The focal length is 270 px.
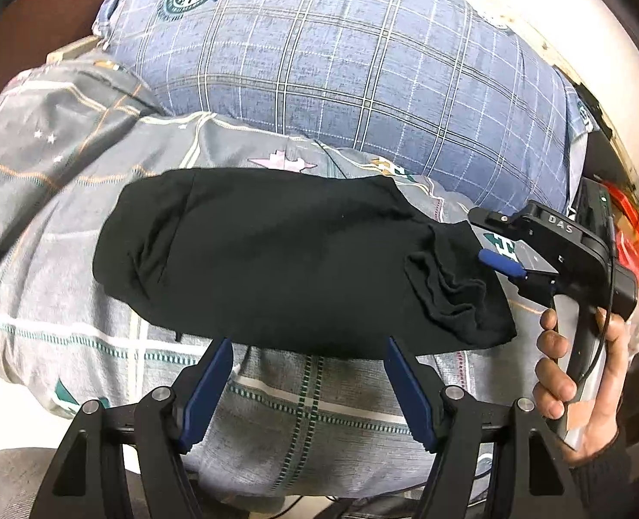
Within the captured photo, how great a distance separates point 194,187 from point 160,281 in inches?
3.46

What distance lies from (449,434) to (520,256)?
0.48 meters

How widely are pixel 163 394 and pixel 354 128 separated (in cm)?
49.5

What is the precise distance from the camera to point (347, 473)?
152mm

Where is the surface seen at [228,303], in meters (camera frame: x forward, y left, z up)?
(0.180, 0.065, -0.031)

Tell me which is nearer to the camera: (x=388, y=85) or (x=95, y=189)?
(x=95, y=189)

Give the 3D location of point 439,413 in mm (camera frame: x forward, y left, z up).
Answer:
(66, -37, -47)

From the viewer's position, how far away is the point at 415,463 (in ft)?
0.54

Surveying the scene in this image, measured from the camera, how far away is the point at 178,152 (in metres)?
0.31

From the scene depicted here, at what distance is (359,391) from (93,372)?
0.21 metres

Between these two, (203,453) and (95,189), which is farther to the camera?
(95,189)

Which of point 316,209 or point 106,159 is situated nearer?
point 316,209

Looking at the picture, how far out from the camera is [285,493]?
140 millimetres

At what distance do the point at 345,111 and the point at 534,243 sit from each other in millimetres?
388

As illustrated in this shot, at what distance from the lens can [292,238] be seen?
22.6cm

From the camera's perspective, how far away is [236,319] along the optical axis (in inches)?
6.95

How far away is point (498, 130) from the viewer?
1.378 feet

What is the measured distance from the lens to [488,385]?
0.703 ft

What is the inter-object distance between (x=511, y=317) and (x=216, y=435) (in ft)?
1.00

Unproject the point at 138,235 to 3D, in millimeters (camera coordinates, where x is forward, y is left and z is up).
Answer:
(172, 140, 20)

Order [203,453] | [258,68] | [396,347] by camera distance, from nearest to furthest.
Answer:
[396,347] < [203,453] < [258,68]

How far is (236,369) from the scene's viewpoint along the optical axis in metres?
0.17

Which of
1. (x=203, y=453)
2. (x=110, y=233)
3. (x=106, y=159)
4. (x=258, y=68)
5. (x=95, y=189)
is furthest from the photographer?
(x=258, y=68)
